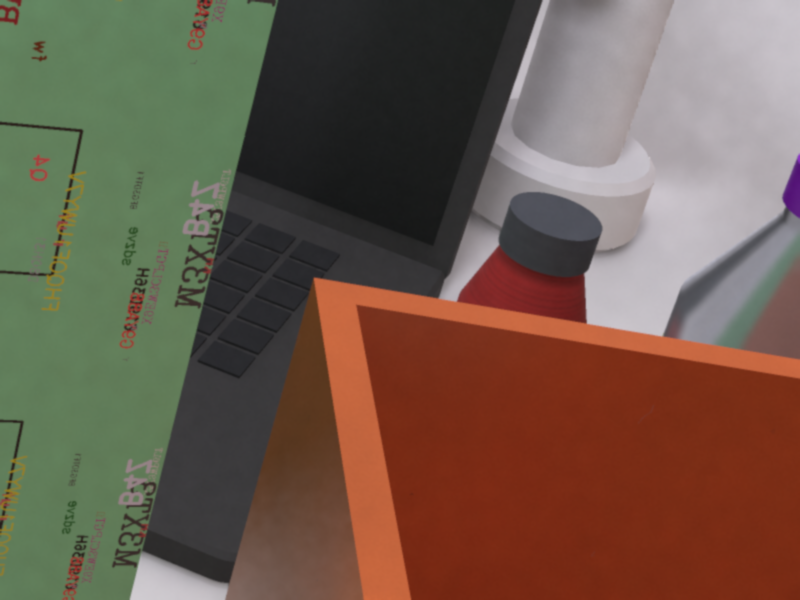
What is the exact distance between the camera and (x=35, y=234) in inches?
12.70

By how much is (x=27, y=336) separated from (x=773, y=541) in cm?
23.5

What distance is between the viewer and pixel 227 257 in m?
0.787

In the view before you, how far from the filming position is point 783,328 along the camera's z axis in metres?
0.588

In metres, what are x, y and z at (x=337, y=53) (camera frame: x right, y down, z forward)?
(-0.025, -0.097, 0.811)

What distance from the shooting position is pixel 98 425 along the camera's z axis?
0.346m

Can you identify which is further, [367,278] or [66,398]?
[367,278]

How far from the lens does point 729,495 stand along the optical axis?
0.495 metres

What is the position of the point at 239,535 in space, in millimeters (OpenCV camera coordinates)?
(-50, 73, 639)

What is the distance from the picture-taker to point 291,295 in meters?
0.774

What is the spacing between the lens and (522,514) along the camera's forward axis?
0.491 metres

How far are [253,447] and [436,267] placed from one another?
0.550ft

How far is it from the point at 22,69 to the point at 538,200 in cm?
35.4

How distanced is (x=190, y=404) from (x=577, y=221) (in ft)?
0.491

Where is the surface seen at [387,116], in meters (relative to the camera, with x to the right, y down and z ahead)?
(-0.005, -0.072, 0.813)

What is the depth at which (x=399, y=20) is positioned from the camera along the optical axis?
2.629 ft

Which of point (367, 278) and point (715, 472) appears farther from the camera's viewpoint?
point (367, 278)

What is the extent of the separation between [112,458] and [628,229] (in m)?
0.575

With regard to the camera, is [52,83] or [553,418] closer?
[52,83]

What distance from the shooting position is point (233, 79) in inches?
12.53

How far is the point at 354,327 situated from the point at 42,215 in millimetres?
135

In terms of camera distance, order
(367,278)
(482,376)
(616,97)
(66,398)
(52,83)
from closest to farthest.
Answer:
(52,83) → (66,398) → (482,376) → (367,278) → (616,97)

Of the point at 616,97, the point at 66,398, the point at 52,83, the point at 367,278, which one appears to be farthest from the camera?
the point at 616,97
